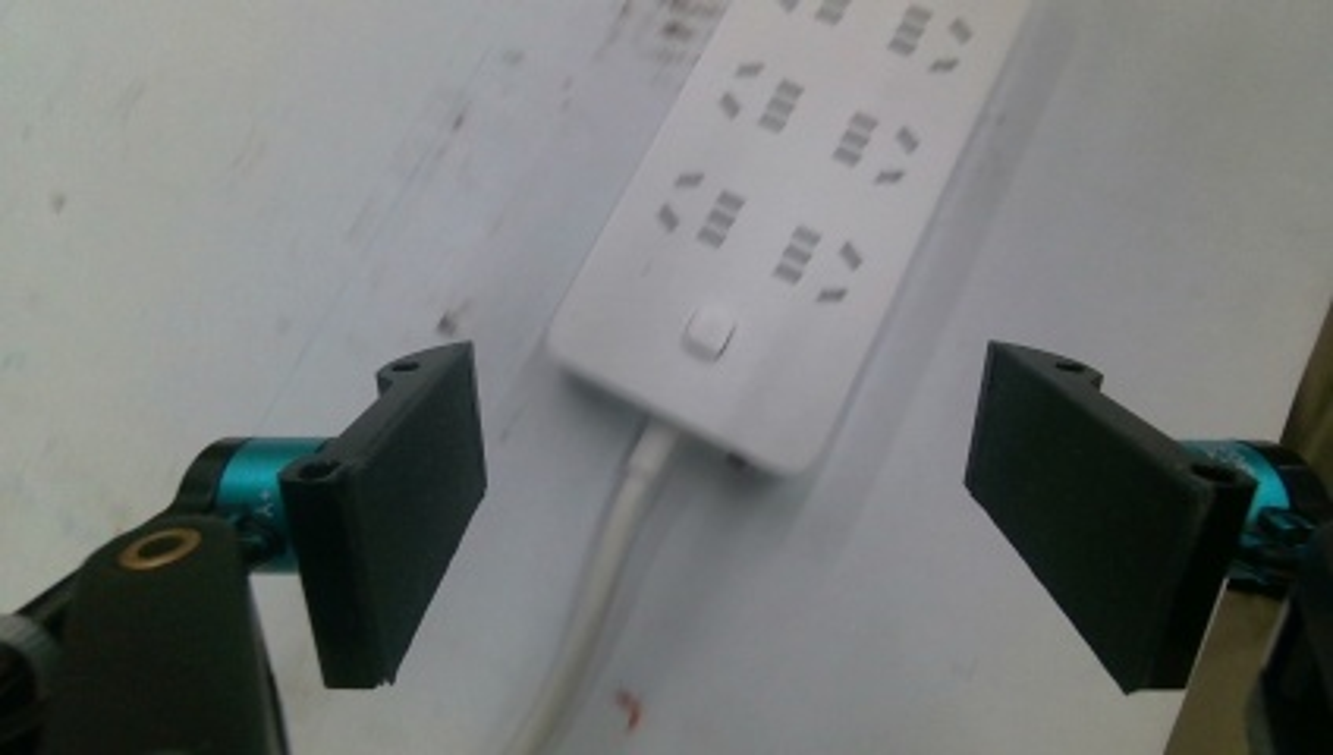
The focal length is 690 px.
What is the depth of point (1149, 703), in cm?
20.1
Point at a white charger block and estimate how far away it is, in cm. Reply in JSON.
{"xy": [718, 316], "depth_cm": 19.8}
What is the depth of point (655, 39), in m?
0.25
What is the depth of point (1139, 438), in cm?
7.7
